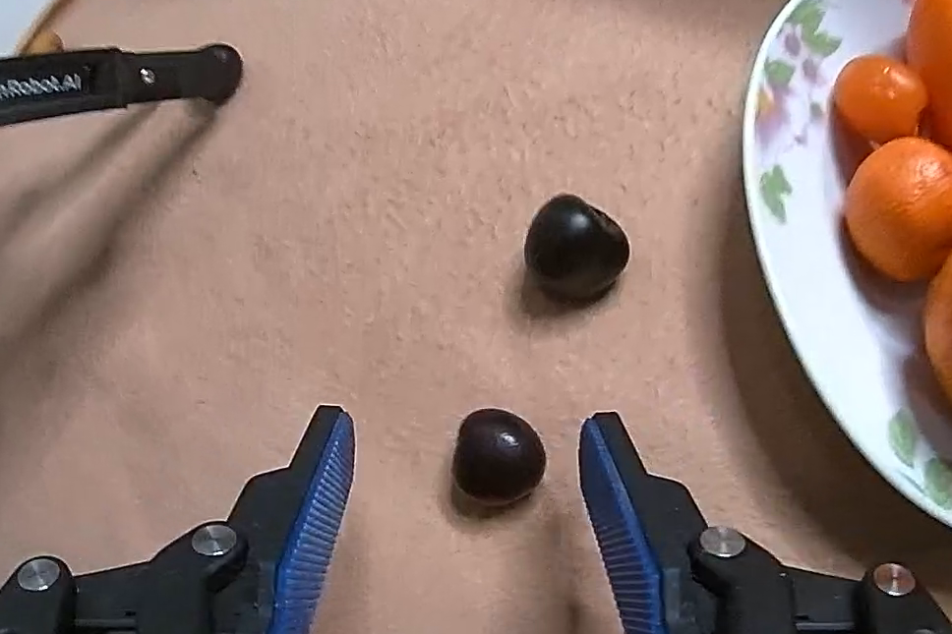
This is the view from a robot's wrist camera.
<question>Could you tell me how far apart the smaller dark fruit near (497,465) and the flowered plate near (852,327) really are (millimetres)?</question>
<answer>about 91 millimetres</answer>
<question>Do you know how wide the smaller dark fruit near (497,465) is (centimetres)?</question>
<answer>about 2.2 centimetres</answer>
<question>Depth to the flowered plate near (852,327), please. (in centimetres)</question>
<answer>about 12.1 centimetres</answer>
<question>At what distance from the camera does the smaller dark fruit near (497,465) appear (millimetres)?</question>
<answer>about 136 millimetres</answer>
